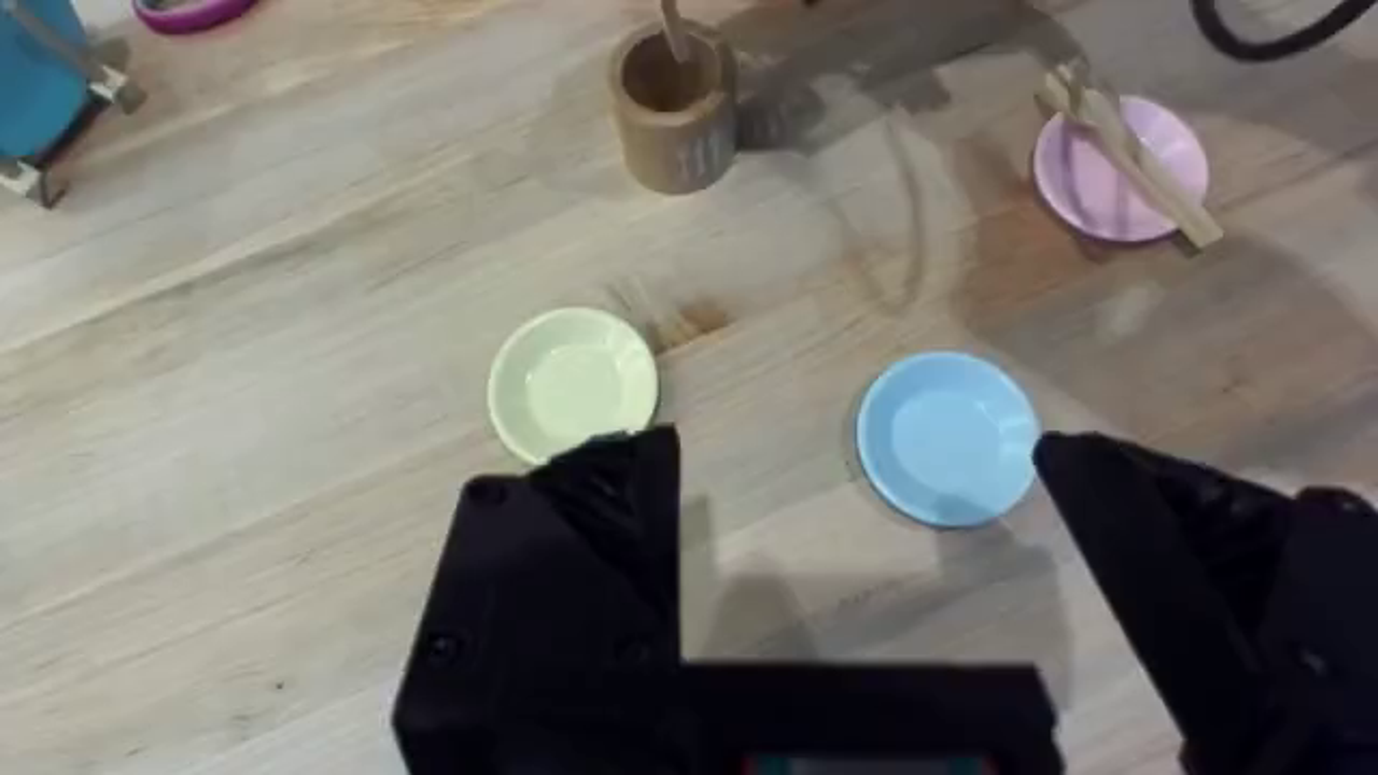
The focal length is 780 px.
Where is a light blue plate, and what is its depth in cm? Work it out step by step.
Location: (944, 440)
Edge pixels: (934, 526), (957, 351)
Size in the image = √((957 − 934)² + (526 − 351)²) = 177 px
Actual size ≈ 8.0 cm
Depth = focal length × actual size ÷ size in the image = 780 × 8.0 ÷ 177 = 35.3 cm
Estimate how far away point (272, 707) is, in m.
0.34
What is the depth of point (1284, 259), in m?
0.37
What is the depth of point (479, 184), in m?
0.41
